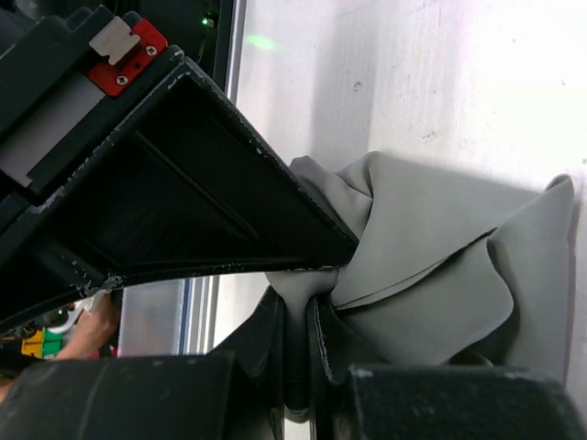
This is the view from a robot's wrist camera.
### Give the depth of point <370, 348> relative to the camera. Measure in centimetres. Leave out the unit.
7.9

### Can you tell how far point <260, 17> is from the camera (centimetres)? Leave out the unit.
24.3

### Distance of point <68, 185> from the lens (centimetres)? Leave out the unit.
8.3

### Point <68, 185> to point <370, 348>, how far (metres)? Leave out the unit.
0.078

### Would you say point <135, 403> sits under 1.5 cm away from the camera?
No.

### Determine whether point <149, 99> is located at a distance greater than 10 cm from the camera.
No.

